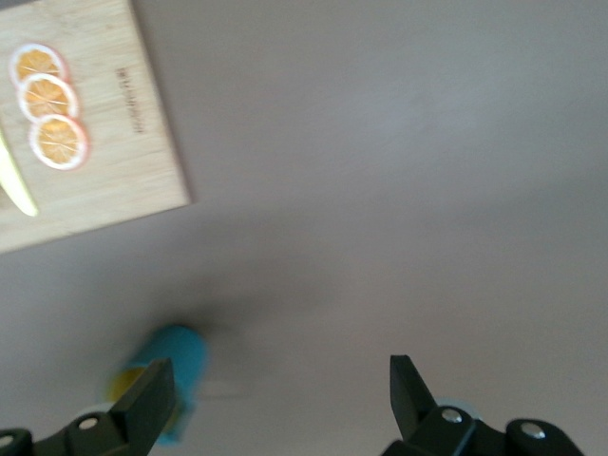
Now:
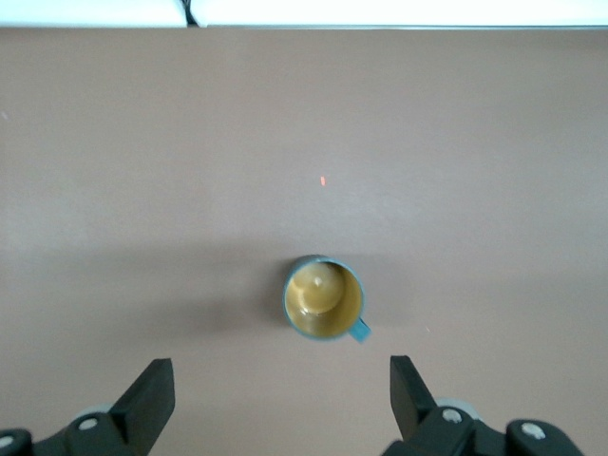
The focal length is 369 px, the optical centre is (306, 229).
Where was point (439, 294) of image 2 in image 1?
out of view
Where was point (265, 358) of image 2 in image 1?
[502, 203]
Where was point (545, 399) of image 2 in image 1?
out of view
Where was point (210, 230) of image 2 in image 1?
[417, 72]
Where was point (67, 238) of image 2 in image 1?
[262, 120]
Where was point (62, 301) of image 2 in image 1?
[272, 189]
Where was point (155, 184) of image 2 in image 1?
[344, 33]
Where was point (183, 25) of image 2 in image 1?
out of view
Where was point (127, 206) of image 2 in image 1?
[319, 67]
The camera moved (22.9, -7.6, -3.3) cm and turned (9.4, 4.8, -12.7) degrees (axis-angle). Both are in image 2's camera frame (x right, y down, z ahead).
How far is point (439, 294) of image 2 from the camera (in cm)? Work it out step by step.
Same point in image 1: out of view, so can't triangulate
Depth ~ 46.2 cm
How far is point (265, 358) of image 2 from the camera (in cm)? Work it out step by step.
Same point in image 1: (502, 203)
Lens distortion: small
Corrected for the turn = (502, 203) rotated by (-9.4, -4.8, 12.7) degrees = (460, 302)
Disparity in x = 460 - 265 = 195 px
Pixels from centre = 460 - 306 = 154 px
Depth = (focal length * move right - pixels from centre * move ahead) / disparity = (369 * 22.9 - 154 * (-3.3)) / 195 = (8450.1 - (-508.2)) / 195 = 8958.3 / 195 = 45.9 cm
